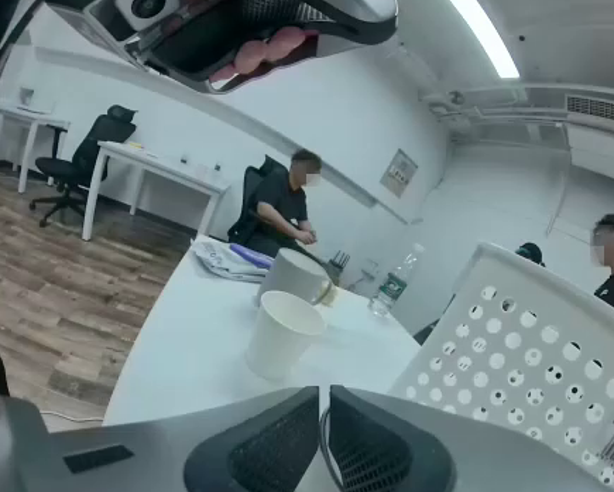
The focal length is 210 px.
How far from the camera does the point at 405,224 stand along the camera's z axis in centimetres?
326.8

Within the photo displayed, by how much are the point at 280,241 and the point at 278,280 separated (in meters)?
1.350

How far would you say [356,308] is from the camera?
1.763 ft

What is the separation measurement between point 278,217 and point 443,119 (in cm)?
296.2

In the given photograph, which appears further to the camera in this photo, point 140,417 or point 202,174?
point 202,174

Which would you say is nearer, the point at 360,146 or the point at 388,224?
the point at 360,146

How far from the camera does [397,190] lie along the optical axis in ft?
9.853

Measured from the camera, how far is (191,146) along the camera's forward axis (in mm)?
2247

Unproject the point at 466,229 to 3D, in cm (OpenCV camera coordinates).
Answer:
(202.2, -27.7, 236.6)

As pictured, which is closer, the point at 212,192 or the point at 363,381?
the point at 363,381

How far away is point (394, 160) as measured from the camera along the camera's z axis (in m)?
2.826

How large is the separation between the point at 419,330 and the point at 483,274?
2.763 metres

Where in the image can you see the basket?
(575,376)

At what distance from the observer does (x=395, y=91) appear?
2482 mm

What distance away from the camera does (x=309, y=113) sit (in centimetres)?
238.0

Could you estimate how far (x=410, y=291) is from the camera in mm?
2729

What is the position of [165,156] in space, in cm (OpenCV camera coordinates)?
(-152.3, -101.4, 211.7)

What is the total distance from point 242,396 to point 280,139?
2.713m
